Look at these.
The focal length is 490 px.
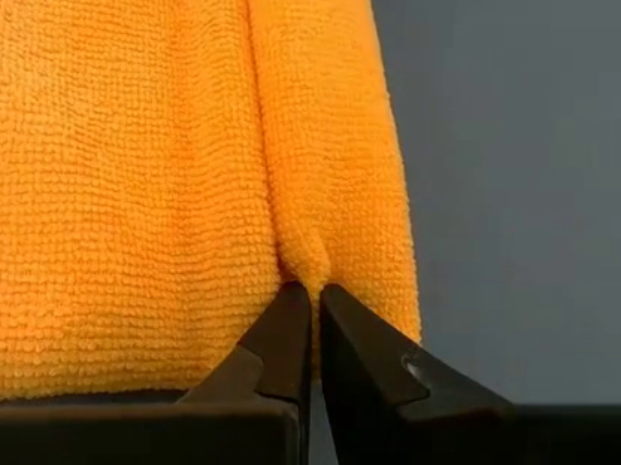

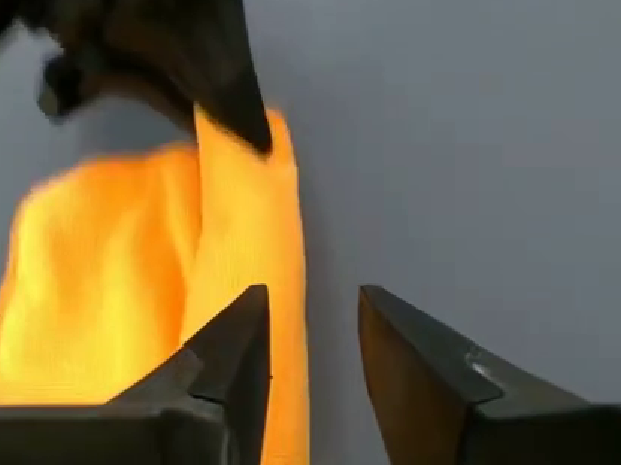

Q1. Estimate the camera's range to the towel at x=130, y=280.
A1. ~8.0 inches

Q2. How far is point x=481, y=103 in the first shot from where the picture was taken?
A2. ~7.0 inches

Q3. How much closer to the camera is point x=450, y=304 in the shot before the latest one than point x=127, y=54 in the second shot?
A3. 1.8 inches

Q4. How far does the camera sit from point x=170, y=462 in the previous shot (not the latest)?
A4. ~1.4 inches

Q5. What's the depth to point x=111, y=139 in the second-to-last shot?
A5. ~4.3 inches

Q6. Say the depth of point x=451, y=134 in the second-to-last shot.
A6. ~6.5 inches

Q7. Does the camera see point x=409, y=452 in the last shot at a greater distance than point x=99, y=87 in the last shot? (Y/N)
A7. N

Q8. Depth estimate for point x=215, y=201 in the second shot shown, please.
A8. ~7.4 inches

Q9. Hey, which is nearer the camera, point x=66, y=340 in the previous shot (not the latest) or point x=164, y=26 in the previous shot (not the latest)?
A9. Point x=66, y=340 in the previous shot (not the latest)

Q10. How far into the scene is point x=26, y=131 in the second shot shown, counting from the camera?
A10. ~11.0 inches

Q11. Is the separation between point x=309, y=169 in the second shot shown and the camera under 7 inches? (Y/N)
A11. N

